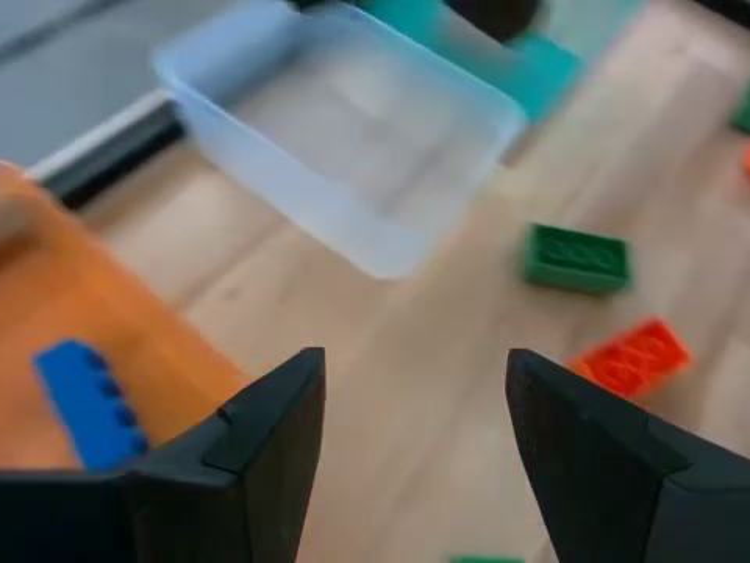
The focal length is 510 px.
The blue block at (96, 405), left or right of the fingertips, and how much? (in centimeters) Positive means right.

-13.6

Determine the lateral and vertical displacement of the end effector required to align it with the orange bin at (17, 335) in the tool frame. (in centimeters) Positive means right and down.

(-20.0, 5.9)

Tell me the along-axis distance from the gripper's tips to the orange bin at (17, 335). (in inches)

5.6

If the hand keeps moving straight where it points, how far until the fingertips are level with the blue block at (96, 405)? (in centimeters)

9.4

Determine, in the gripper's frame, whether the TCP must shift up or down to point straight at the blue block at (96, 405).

down

